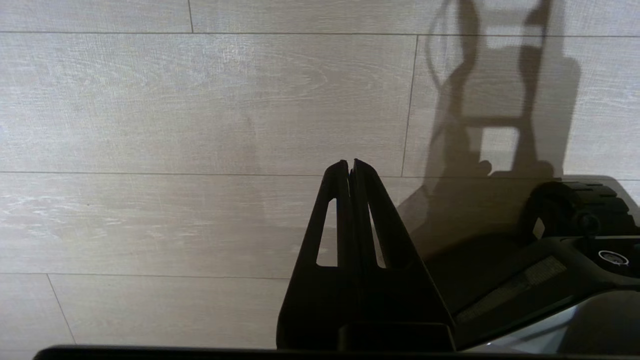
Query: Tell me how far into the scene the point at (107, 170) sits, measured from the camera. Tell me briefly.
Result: The camera depth at the point at (107, 170) is 491 millimeters.
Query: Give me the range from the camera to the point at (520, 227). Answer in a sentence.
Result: The camera is separated from the point at (520, 227) by 505 millimeters.
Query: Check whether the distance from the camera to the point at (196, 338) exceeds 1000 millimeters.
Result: no
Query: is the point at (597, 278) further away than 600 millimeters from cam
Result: no
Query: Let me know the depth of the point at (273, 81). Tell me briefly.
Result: The point at (273, 81) sits 433 millimeters from the camera.
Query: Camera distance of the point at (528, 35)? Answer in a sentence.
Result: The distance between the lens and the point at (528, 35) is 404 millimeters.
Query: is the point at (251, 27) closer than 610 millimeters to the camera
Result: yes
